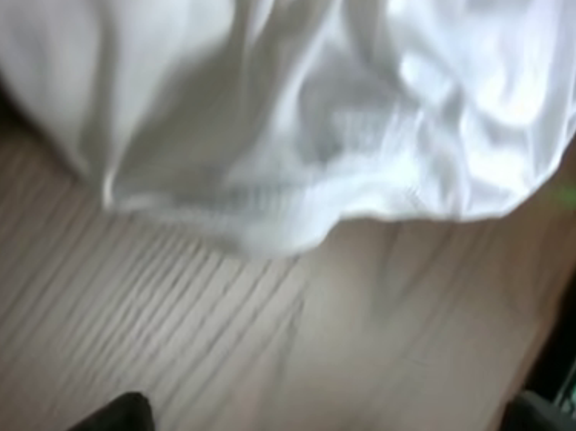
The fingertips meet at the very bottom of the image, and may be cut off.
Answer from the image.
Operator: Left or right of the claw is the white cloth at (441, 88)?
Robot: right
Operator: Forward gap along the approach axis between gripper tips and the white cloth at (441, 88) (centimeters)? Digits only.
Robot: 12.4
